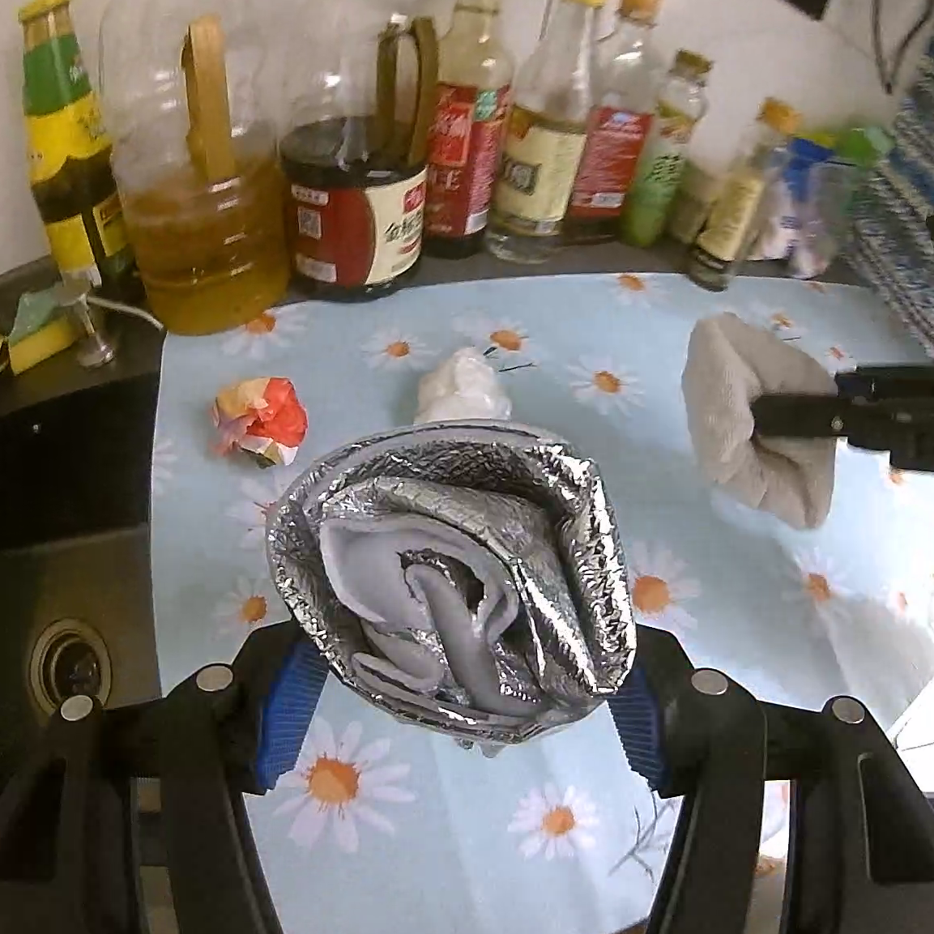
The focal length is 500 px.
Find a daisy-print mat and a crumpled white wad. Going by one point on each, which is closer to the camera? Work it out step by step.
Daisy-print mat: at (545, 848), depth ≈ 17.7 cm
Crumpled white wad: at (464, 387), depth ≈ 26.7 cm
Compare the depths: 17.7 < 26.7
Closer to the camera: daisy-print mat
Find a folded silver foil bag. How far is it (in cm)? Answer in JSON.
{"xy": [455, 565], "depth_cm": 8.2}
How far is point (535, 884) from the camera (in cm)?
16.6
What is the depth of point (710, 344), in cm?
19.0
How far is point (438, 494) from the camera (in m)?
0.09
